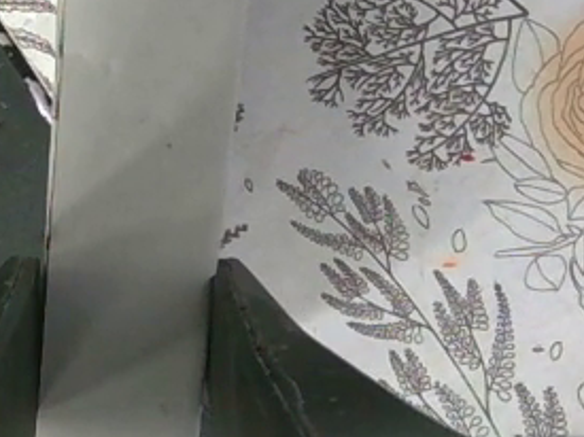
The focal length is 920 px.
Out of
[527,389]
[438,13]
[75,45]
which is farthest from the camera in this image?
[527,389]

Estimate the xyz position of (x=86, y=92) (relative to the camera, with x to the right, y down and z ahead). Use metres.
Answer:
(-0.029, -0.018, 0.126)

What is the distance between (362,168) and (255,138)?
2.5 cm

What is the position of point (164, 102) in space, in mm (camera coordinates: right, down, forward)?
(-18, -16, 128)

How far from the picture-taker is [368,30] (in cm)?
20.7

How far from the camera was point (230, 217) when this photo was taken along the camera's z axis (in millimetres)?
218

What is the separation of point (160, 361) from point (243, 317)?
30mm

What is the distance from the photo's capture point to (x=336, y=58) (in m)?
0.208

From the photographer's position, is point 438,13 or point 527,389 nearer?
point 438,13

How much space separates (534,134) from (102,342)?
0.118 m

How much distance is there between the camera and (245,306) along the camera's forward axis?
11.8cm

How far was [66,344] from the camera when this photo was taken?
0.135 m

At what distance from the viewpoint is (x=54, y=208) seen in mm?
130

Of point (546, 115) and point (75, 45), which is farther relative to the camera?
point (546, 115)

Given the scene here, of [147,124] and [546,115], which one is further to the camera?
[546,115]

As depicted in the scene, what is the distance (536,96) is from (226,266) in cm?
10.2

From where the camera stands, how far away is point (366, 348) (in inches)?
8.95

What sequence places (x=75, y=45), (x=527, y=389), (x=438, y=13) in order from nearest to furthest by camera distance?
1. (x=75, y=45)
2. (x=438, y=13)
3. (x=527, y=389)

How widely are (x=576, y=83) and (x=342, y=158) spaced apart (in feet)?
0.171

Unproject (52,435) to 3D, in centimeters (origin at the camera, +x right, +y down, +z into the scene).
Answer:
(-3.7, 3.4, 13.9)

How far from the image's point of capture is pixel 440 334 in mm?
226

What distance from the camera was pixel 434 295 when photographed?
0.224 metres

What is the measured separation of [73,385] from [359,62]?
0.105 m
